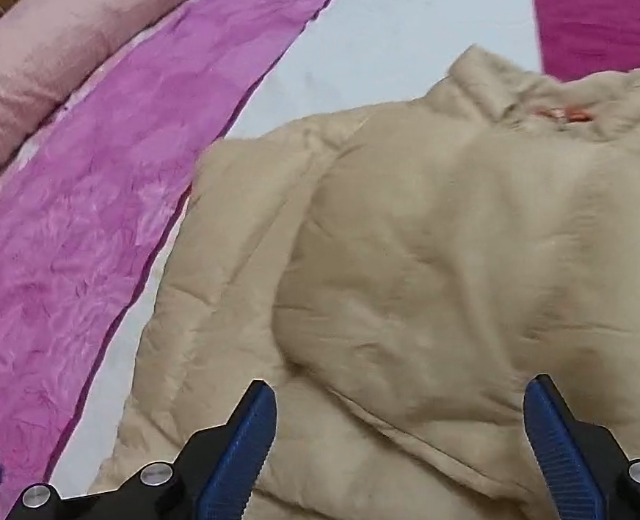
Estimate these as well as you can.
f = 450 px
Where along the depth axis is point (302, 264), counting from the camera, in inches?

Approximately 7.3 in.

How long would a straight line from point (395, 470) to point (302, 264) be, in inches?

Approximately 3.6 in.

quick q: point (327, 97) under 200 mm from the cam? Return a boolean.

False

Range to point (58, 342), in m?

Approximately 0.297 m.

